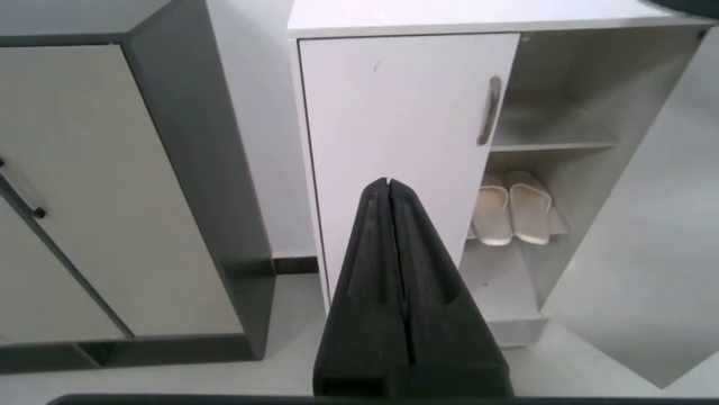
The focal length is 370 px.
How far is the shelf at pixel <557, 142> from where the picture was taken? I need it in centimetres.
Approx. 57.2 centimetres.
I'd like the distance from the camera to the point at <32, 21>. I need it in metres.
Approx. 0.407 metres.
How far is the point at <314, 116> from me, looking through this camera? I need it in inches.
Approx. 17.6 inches.
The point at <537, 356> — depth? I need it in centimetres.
Approx. 87.6 centimetres.
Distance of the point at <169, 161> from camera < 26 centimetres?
No.
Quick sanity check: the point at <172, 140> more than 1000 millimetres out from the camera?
No.
